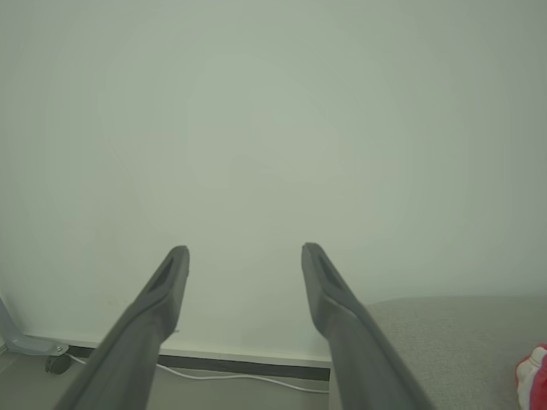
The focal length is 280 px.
Operator: What's the spatial distance between the point at <540, 78> and the point at <367, 58>, in cm? A rough figure will do.
Robot: 27 centimetres.
Operator: Say whether the point at <367, 58> is located less than 70 centimetres from the camera that shot this.
Robot: Yes.
Operator: What distance is the point at <26, 225> from the camera at, in cm? A rough figure will do.
Robot: 66 centimetres.
Operator: Compute the norm of the vector from the point at <209, 277> to the point at <26, 225>. Use cm. A rough figure will do.
Robot: 51 centimetres.
Operator: quick q: the point at <132, 67> farther from cam than the point at <180, 358>?
Robot: No.
Operator: Give the depth of the point at <540, 78> relative to the camera. Use cm. A rough figure will do.
Robot: 48 centimetres.
Operator: So how far away from us is the point at <546, 151> in this picture, in cm? A rough figure will do.
Robot: 51 centimetres.
Operator: Is it more than 90 centimetres from the camera to the point at <209, 277>?
Robot: No.
